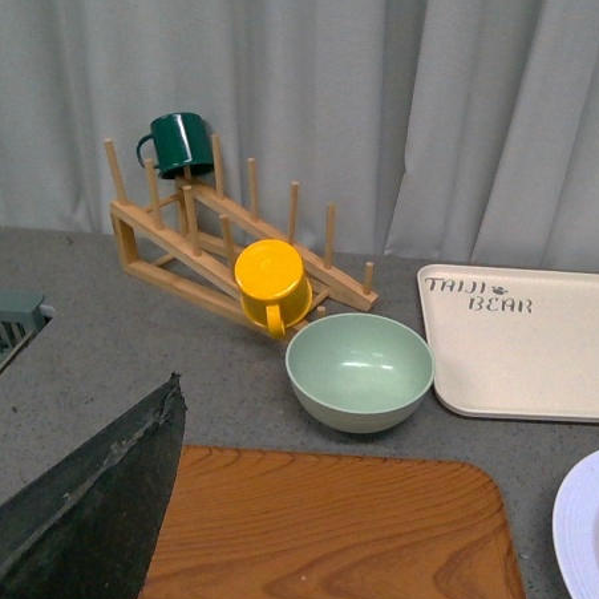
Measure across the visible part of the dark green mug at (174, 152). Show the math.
Real size ≈ 7.8 cm
Edge pixels: (170, 114), (177, 176)
Apparent size = √((177 - 170)² + (176 - 114)²) = 62 px
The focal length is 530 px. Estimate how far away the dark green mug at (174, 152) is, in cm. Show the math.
Depth = focal length × real size / apparent size = 530 × 7.8 / 62 = 66.7 cm
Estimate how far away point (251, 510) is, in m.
0.397
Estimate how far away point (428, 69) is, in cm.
60.7
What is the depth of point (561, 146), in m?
0.649
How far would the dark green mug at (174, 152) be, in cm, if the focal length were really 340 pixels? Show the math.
Depth = focal length × real size / apparent size = 340 × 7.8 / 62 = 42.8 cm
